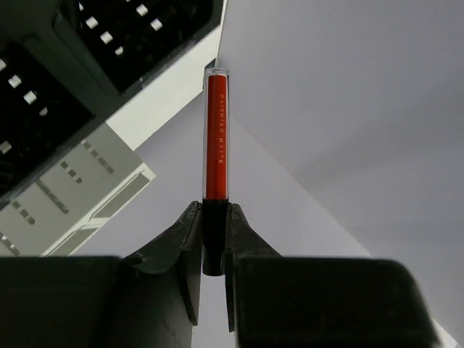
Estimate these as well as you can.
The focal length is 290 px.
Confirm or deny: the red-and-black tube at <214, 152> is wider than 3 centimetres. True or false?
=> False
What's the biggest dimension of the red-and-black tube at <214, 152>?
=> The span of the red-and-black tube at <214, 152> along its longest direction is 10.1 centimetres.
